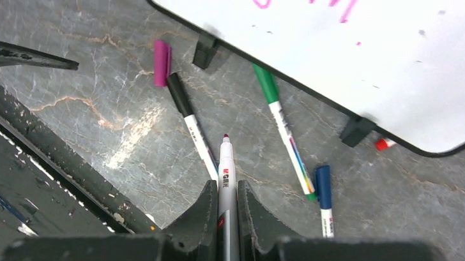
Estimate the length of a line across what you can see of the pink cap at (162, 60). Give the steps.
True size: about 4.1 cm
Endpoints: (162, 41), (162, 86)
Size in pixels = 86 - 41 = 45 px
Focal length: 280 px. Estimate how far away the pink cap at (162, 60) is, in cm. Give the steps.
Depth = focal length * true size / size in pixels = 280 * 4.1 / 45 = 25.5 cm
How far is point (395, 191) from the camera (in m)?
0.265
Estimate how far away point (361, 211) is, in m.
0.270
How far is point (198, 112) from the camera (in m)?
0.269
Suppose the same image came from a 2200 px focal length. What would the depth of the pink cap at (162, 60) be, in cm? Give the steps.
Depth = focal length * true size / size in pixels = 2200 * 4.1 / 45 = 200.4 cm
